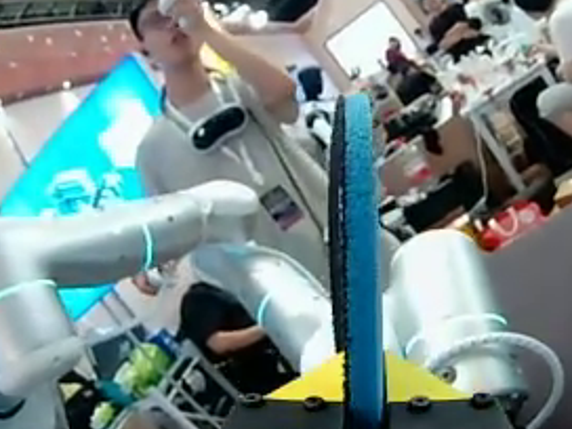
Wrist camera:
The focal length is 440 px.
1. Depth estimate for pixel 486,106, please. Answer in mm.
approximately 2225 mm
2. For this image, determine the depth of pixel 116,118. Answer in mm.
approximately 1591 mm
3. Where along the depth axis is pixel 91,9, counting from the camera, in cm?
approximately 486.9 cm
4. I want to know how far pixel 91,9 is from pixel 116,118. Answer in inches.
approximately 172.8 in
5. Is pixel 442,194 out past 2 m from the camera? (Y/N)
Y
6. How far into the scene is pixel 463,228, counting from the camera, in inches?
approximately 75.5 in
